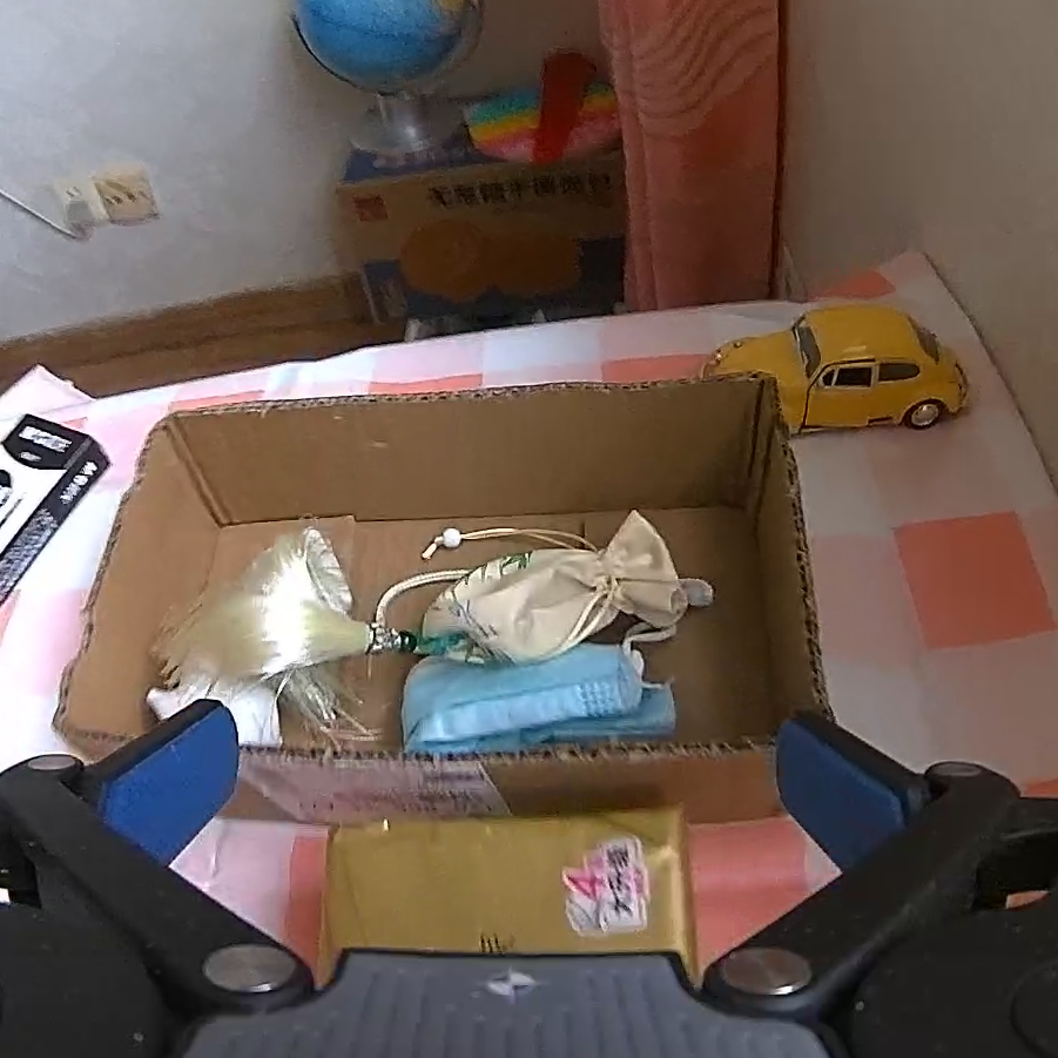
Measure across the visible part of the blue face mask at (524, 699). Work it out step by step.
True span ≈ 8.3 cm
Edge pixels: (401, 710), (668, 687)
Apparent span = √((668 - 401)² + (710 - 687)²) = 268 px
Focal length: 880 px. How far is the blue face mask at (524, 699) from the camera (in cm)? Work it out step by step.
Depth = focal length · true span / apparent span = 880 · 8.3 / 268 = 27.3 cm
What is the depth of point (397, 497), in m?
0.339
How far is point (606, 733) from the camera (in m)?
0.251
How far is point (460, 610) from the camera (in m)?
0.263
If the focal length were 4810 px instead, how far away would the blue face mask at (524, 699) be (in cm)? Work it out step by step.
Depth = focal length · true span / apparent span = 4810 · 8.3 / 268 = 149.0 cm
